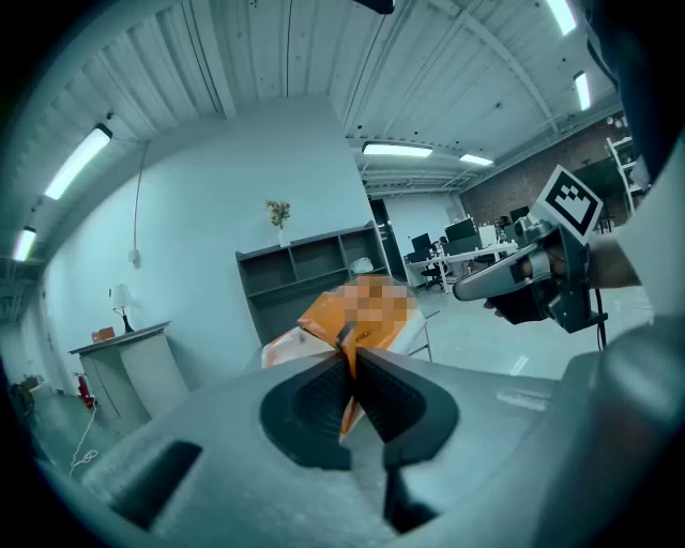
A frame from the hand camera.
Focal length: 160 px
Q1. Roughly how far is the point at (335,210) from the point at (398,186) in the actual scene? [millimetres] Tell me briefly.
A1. Measured point to point, the point at (335,210) and the point at (398,186) are 3369 mm apart.

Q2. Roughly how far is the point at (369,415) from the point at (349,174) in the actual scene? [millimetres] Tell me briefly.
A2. Measured point to point, the point at (369,415) and the point at (349,174) are 1333 mm apart.

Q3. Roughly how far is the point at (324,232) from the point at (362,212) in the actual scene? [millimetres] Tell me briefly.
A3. Measured point to point, the point at (324,232) and the point at (362,212) are 329 mm apart.

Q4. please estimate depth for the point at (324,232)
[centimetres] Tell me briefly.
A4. The point at (324,232) appears at a camera distance of 104.1 cm.

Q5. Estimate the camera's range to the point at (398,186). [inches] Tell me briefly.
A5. The point at (398,186) appears at a camera distance of 142.7 in.

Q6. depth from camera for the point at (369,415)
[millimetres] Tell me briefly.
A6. The depth of the point at (369,415) is 92 mm.

